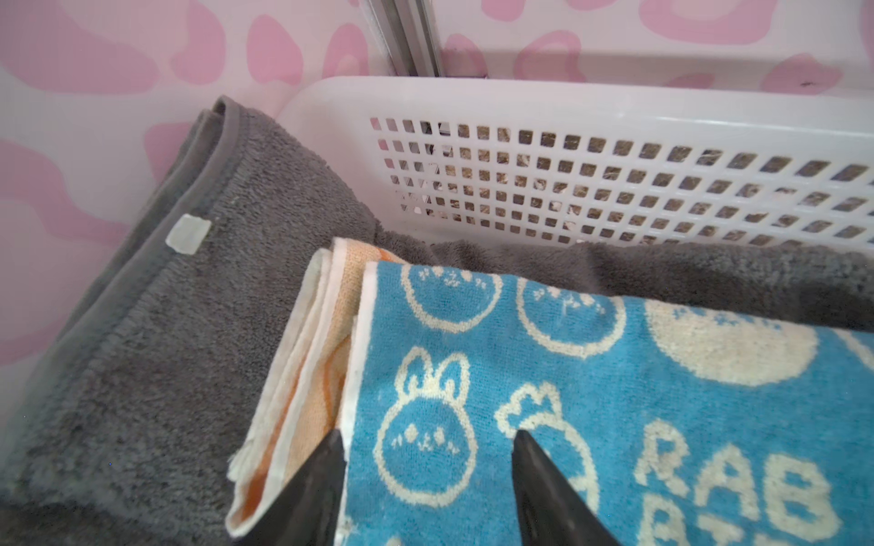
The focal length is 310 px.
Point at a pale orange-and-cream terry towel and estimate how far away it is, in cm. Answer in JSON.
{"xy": [298, 404], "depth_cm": 12.5}
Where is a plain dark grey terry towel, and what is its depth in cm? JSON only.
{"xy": [123, 437], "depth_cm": 10.2}
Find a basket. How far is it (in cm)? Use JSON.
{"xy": [487, 162], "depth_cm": 17.2}
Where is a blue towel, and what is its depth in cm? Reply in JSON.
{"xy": [699, 416], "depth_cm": 12.0}
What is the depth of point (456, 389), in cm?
15.0
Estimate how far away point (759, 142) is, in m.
0.116
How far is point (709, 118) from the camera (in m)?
0.116
